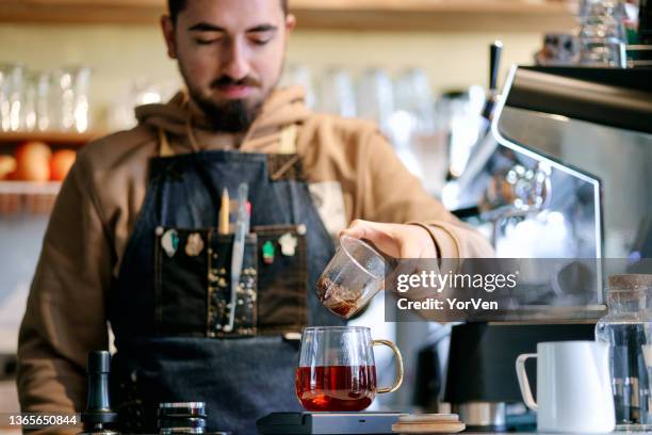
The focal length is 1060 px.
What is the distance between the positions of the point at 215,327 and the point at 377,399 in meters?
1.41

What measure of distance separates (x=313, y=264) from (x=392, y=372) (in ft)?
4.74

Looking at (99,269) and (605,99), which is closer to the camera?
(605,99)

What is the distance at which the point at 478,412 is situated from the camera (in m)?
1.52

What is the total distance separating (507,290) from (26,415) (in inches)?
24.5

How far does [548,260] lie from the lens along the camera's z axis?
5.00 feet

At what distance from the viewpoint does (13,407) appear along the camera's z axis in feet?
10.9

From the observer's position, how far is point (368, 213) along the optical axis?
77.7 inches

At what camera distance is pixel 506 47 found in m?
3.89

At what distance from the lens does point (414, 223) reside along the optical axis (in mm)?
1392

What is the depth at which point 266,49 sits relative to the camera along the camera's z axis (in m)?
1.92

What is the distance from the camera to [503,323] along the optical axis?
4.95 feet

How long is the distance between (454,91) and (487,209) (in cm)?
187

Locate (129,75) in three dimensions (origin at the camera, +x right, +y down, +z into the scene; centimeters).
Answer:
(-70, -50, 375)

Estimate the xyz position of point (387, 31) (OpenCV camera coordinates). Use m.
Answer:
(0.22, -0.67, 3.83)

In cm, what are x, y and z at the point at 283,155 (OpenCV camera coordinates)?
(-8, -12, 202)

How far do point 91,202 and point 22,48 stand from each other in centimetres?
196

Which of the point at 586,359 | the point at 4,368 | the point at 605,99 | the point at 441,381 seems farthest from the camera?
the point at 4,368

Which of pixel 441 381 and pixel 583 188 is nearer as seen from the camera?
pixel 583 188

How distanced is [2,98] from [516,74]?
2.41 metres

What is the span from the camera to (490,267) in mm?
1322

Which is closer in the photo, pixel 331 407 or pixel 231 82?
pixel 331 407

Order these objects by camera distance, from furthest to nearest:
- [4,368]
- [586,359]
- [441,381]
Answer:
[4,368] → [441,381] → [586,359]
